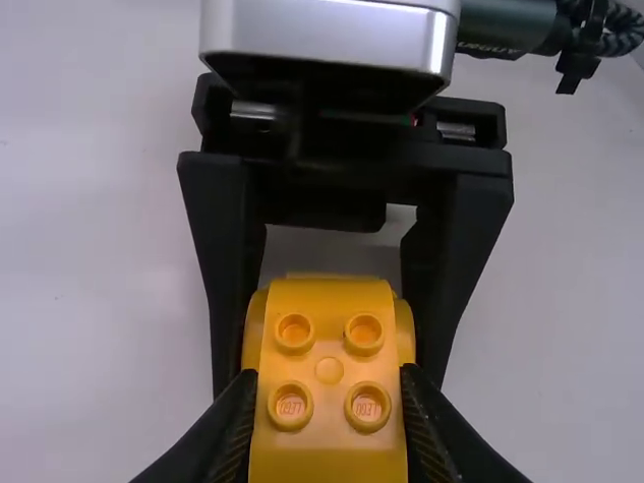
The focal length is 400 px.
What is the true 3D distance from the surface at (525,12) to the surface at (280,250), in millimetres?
135 millimetres.
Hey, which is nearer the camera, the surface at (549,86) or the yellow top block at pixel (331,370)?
The yellow top block at pixel (331,370).
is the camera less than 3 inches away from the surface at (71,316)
No.
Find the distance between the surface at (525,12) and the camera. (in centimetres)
6.8 centimetres.
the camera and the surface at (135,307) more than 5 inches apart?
Yes.
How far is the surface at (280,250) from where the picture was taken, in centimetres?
18.3 centimetres.
